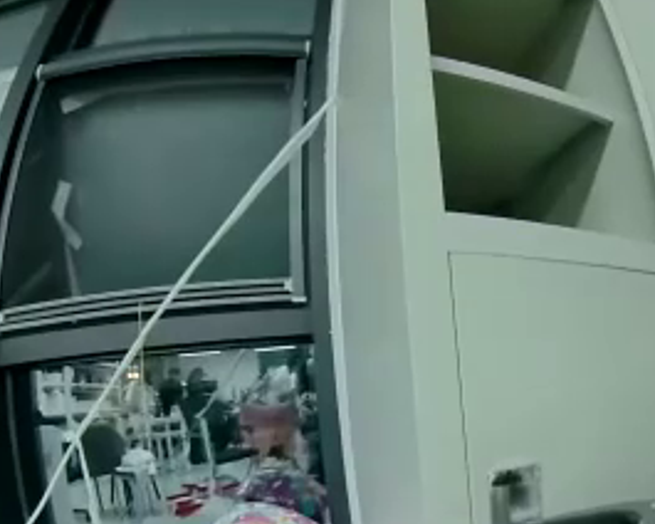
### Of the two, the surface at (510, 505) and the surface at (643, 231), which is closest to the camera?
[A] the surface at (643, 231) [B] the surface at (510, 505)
[B] the surface at (510, 505)

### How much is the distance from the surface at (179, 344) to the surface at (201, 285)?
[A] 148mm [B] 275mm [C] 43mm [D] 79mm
[A] 148mm

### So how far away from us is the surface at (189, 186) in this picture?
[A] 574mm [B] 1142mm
[B] 1142mm

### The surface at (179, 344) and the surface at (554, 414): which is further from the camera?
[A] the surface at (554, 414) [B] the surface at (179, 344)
[B] the surface at (179, 344)

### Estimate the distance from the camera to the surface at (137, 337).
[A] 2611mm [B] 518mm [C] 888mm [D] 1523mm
[C] 888mm

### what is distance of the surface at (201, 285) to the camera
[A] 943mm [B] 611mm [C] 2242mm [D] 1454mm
[A] 943mm

